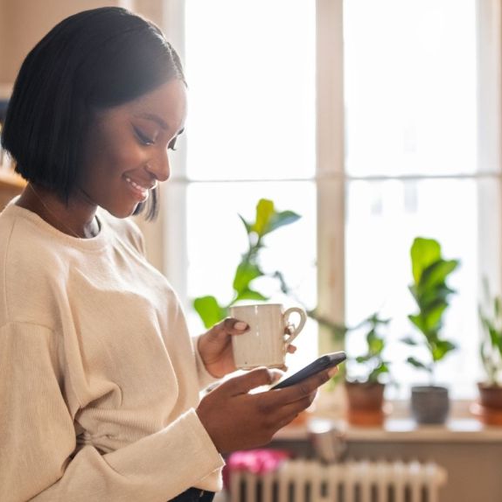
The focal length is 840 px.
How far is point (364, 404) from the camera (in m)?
2.742
